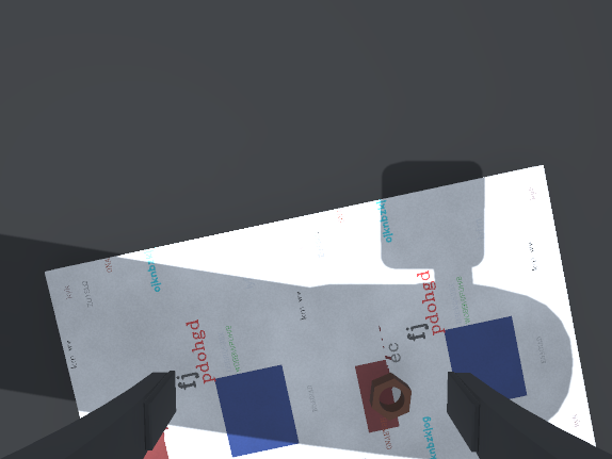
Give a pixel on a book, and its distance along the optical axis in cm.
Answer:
(327, 330), 22.2 cm

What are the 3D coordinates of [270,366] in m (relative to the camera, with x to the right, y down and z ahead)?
(-0.016, 0.061, 0.222)

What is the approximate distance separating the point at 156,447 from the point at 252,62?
0.178m

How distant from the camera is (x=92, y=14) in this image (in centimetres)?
22.5

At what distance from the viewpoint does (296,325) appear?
0.727 ft

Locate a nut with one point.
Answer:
(392, 408)

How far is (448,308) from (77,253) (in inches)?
6.64

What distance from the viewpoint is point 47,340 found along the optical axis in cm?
23.1

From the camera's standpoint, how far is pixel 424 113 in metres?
0.228

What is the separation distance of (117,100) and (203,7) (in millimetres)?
56

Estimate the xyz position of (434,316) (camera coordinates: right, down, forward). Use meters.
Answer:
(0.057, 0.039, 0.222)

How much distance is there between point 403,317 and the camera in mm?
222

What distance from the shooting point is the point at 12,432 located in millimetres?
232

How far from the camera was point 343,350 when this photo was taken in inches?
8.75

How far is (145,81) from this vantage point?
227 mm

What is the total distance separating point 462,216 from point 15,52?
0.211 m
